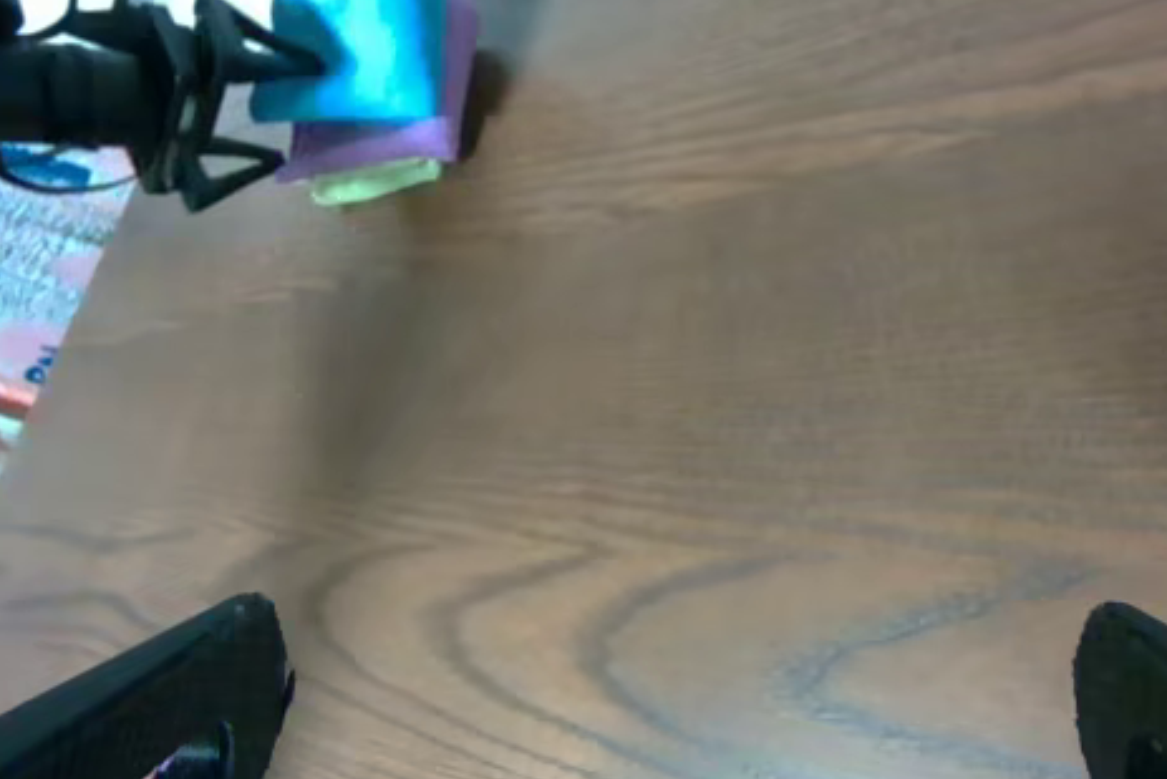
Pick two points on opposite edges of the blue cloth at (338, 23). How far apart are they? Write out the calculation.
Actual size ≈ 11.0 cm
Edge pixels: (273, 19), (441, 30)
Size in pixels = √((441 − 273)² + (30 − 19)²) = 168 px
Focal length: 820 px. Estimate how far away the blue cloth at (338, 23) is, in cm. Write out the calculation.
Depth = focal length × actual size ÷ size in pixels = 820 × 11.0 ÷ 168 = 53.7 cm
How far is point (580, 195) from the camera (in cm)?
47.3
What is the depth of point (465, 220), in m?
0.532
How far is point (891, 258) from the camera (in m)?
0.342
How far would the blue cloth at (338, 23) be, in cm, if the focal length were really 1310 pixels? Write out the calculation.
Depth = focal length × actual size ÷ size in pixels = 1310 × 11.0 ÷ 168 = 85.8 cm
